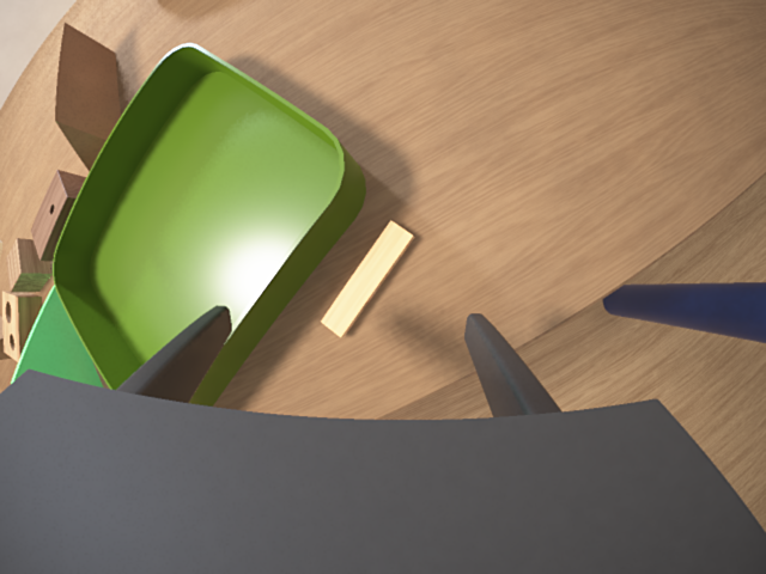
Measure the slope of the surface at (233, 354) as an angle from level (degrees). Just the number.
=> 90
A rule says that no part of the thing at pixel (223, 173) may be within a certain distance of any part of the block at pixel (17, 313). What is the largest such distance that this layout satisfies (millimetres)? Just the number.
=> 125
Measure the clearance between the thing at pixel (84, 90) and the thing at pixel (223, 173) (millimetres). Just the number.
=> 34
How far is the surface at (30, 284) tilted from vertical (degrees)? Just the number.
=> 0
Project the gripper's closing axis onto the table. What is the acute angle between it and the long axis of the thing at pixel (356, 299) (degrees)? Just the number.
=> 56
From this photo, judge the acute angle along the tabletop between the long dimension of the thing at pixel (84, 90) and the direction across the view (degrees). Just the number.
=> 63
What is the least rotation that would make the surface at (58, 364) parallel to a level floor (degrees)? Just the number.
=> 90
